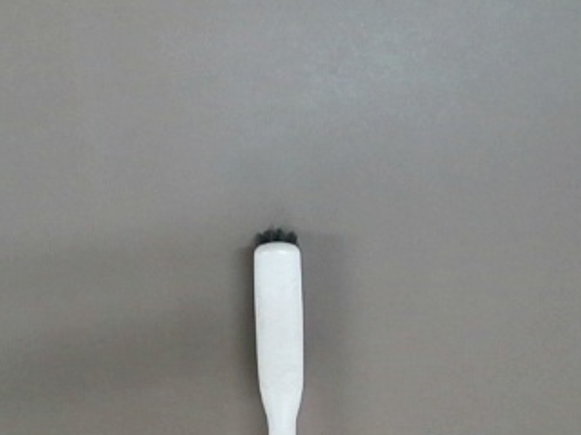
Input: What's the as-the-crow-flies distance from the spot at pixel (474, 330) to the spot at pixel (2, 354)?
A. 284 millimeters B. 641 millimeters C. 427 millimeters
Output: C. 427 millimeters
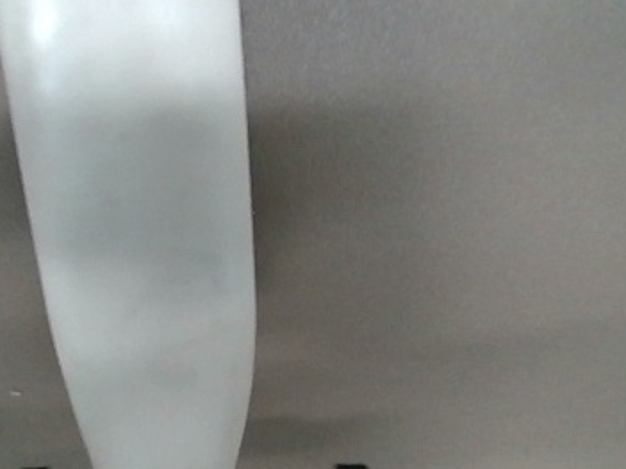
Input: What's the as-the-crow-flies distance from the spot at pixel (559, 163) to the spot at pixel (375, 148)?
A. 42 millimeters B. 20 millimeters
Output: A. 42 millimeters
